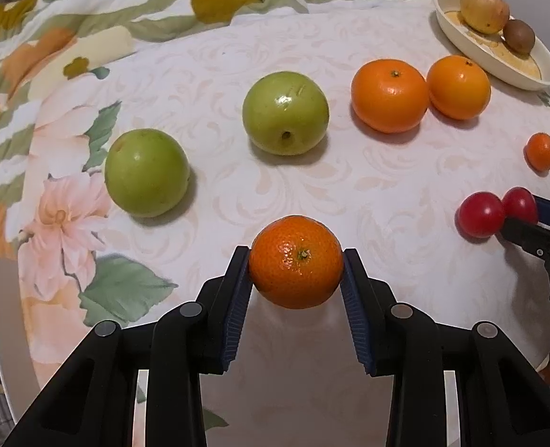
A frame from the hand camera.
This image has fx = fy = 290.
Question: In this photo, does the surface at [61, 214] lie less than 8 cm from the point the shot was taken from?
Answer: No

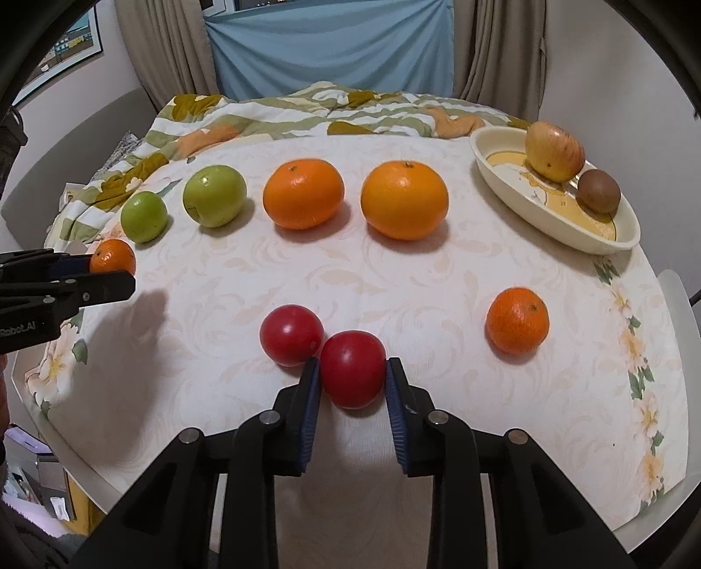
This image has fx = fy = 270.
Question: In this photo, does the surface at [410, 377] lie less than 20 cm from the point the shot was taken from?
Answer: Yes

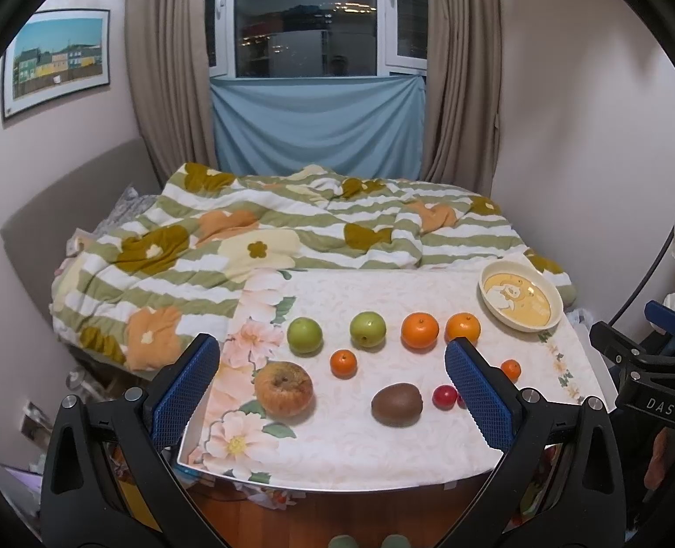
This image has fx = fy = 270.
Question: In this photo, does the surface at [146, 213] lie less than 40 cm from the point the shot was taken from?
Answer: No

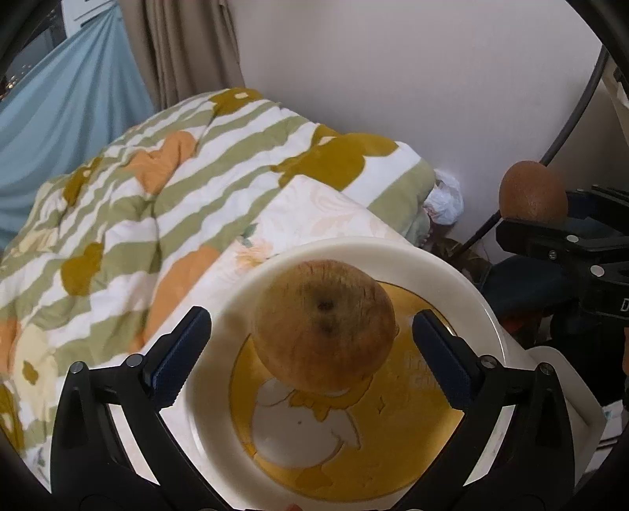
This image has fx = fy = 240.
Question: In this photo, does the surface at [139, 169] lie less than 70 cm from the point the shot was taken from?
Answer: Yes

